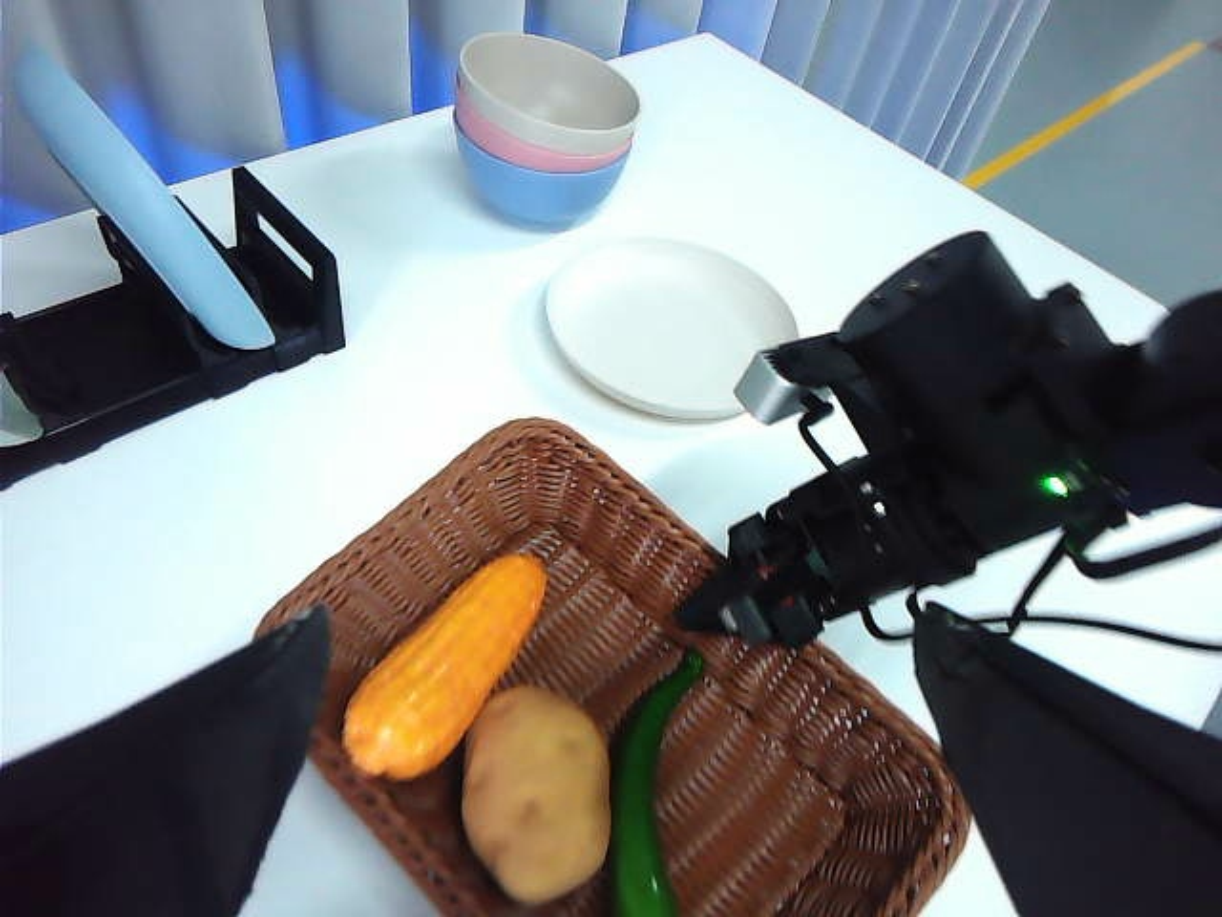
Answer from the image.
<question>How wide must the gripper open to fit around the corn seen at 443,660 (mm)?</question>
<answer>48</answer>
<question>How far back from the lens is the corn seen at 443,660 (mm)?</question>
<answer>410</answer>
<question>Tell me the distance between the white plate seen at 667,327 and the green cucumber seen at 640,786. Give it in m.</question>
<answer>0.381</answer>
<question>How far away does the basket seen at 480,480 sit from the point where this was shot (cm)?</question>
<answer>47.4</answer>
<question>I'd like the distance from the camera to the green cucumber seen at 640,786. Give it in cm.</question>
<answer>41.4</answer>
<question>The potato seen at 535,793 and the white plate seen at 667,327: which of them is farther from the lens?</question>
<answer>white plate</answer>
